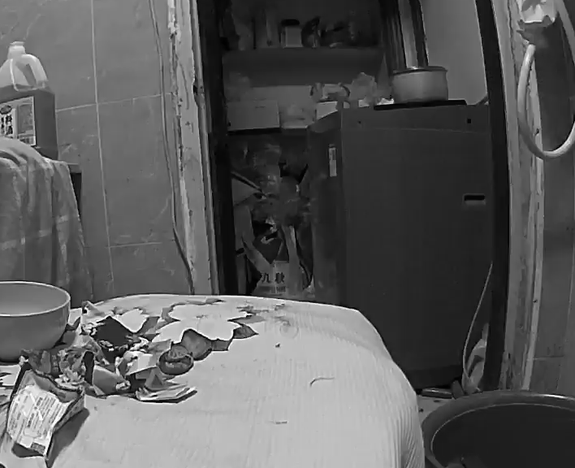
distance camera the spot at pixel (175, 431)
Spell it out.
thirty-three centimetres
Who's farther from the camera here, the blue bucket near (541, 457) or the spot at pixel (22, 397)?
the blue bucket near (541, 457)
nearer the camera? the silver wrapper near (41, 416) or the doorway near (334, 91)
the silver wrapper
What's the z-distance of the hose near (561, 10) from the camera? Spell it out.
eighty-two centimetres
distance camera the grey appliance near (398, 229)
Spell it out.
one hundred thirty-eight centimetres
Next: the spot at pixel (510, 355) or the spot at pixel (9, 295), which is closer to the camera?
the spot at pixel (9, 295)
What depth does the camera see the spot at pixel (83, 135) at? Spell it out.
ninety-four centimetres
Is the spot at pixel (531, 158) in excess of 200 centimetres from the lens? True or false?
false
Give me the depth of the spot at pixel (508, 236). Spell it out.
one hundred eight centimetres
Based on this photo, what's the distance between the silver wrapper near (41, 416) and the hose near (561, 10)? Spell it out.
one hundred seven centimetres
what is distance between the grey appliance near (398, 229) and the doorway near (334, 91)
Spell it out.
one hundred fourteen centimetres
